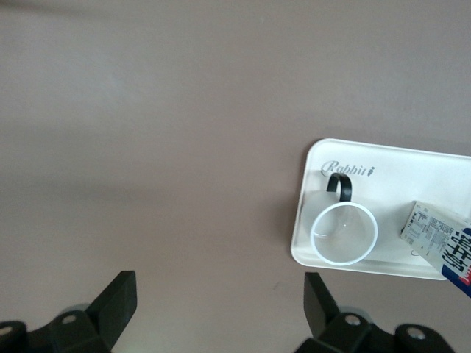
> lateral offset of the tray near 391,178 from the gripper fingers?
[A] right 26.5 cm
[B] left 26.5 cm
[A] right 26.5 cm
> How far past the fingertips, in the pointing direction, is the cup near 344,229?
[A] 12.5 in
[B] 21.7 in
[A] 12.5 in
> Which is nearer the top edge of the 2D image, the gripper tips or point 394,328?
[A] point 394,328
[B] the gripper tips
[B] the gripper tips
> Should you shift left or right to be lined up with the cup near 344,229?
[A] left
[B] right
[B] right
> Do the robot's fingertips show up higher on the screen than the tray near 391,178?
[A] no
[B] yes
[A] no
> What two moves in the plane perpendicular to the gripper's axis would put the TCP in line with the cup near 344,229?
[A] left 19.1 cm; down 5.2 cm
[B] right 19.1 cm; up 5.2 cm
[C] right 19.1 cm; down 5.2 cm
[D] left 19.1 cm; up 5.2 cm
[C] right 19.1 cm; down 5.2 cm
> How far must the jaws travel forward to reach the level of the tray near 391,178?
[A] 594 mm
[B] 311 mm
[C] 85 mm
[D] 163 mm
[B] 311 mm
